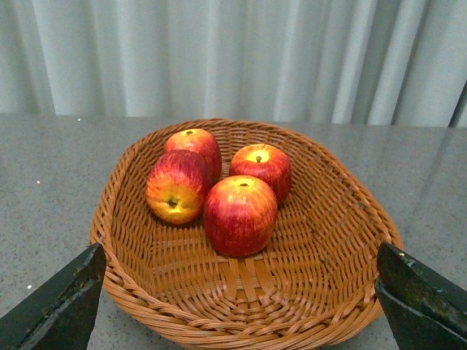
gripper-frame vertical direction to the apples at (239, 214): down
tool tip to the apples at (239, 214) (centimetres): 17
